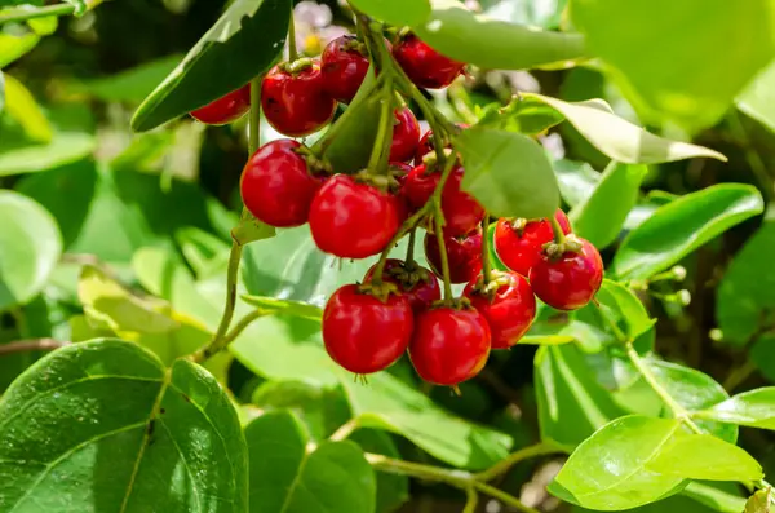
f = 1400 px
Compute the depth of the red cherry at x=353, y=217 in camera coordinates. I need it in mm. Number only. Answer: 228
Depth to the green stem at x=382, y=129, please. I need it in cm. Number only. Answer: 23.1
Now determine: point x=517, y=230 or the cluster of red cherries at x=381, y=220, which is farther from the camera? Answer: point x=517, y=230
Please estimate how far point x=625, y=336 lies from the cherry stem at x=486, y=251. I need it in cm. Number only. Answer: 7.2
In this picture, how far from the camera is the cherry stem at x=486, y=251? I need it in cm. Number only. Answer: 25.6
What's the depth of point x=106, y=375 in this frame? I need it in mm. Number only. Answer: 291
